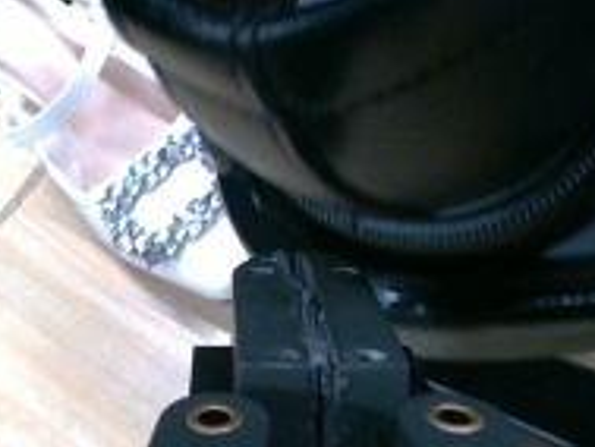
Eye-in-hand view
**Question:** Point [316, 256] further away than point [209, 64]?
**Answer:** yes

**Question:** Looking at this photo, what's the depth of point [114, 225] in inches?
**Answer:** 10.6

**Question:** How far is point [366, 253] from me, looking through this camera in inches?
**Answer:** 4.6

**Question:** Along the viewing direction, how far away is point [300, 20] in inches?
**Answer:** 3.1

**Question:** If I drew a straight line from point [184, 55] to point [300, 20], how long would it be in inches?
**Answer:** 0.7

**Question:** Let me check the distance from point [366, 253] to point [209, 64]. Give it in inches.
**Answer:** 1.7

